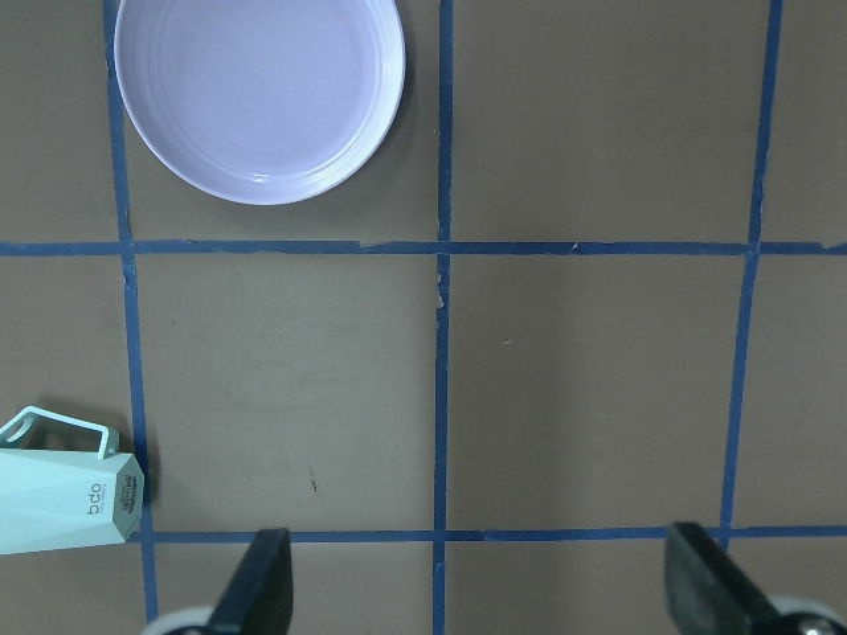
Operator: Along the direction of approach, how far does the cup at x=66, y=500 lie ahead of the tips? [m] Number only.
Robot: 0.262
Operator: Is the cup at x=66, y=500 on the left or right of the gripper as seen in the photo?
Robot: left
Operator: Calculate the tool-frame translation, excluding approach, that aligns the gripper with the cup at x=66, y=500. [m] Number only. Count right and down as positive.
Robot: -0.270, 0.101
